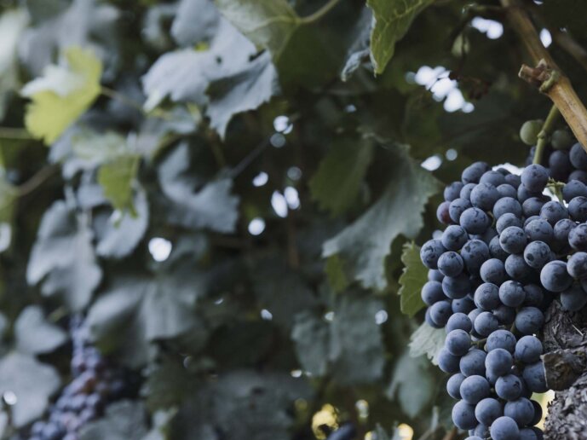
- Checking: how far is the grape bunch at pixel (509, 306) from the grape stem at pixel (545, 134)? Roughly is fine.
- 12 centimetres
- The grape bunch at pixel (509, 306) — depth? Roughly is fine.
- 65 centimetres
- What depth would a depth sensor at the camera report for the grape stem at pixel (545, 134)? Roughly is fine.
- 71 centimetres
